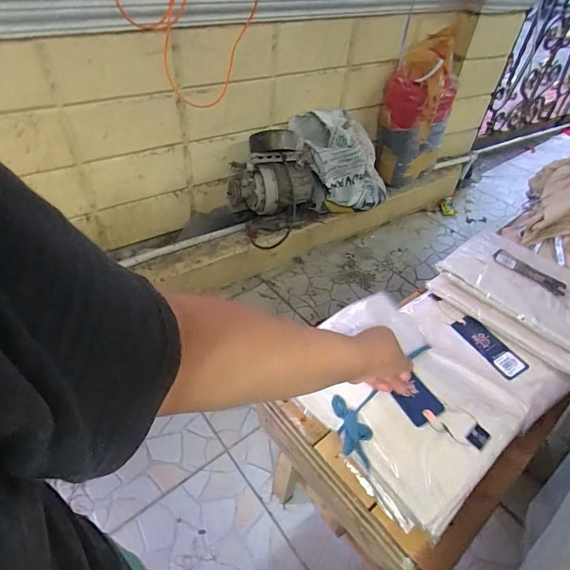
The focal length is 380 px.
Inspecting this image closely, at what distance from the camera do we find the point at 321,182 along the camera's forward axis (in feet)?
4.324

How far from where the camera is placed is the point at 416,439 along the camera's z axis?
44.1 cm

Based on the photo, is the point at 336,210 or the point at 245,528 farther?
the point at 336,210

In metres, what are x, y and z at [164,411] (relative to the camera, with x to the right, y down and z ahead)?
(-0.090, 0.094, 0.287)

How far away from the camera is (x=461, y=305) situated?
64.3 centimetres

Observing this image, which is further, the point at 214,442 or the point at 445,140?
the point at 445,140

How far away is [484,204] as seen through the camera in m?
1.811

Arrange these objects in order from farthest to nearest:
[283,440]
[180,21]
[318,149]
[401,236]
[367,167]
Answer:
[401,236] > [367,167] > [318,149] > [180,21] > [283,440]

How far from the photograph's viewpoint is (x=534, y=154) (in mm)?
2228

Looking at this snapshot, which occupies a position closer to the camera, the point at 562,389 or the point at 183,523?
the point at 562,389

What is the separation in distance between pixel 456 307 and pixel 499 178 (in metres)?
1.798

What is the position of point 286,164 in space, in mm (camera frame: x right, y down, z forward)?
(4, -380, 1214)

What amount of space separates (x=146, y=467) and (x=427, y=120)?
1.434 meters

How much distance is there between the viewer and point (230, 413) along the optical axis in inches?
40.00

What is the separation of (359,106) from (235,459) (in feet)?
4.123

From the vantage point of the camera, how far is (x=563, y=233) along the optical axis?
29.17 inches

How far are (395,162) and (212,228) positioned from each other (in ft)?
2.629

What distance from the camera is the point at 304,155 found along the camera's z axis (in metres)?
1.247

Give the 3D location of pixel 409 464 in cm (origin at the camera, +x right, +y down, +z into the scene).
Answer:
(13.9, 20.1, 43.0)

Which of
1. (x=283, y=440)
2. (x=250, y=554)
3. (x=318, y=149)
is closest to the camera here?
(x=283, y=440)

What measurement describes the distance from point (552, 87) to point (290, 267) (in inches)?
79.57

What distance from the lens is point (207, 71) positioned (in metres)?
1.028

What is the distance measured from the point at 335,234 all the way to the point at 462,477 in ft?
3.827
